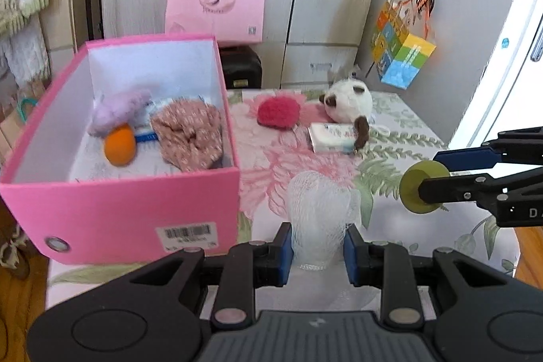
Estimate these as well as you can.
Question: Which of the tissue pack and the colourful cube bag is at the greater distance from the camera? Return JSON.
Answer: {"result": "colourful cube bag"}

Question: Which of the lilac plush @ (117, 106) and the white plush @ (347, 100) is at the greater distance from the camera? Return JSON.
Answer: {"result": "white plush"}

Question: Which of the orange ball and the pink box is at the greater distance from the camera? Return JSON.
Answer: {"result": "orange ball"}

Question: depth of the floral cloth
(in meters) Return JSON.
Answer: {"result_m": 0.310}

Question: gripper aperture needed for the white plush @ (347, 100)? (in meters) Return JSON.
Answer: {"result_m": 0.075}

